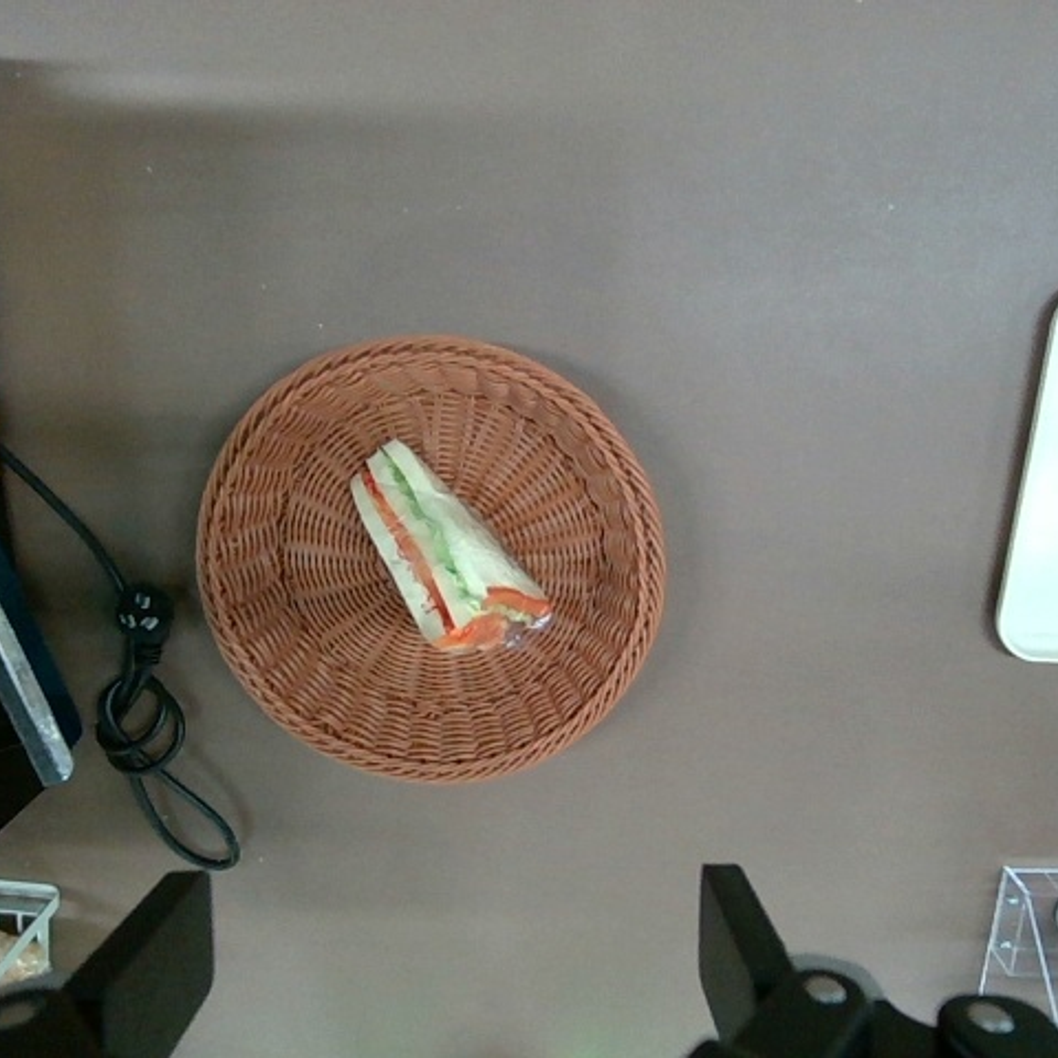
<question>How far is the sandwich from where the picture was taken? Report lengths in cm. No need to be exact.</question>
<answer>about 50 cm</answer>
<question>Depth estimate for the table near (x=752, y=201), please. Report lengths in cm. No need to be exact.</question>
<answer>about 54 cm</answer>
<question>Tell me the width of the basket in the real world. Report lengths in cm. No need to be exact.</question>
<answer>about 30 cm</answer>
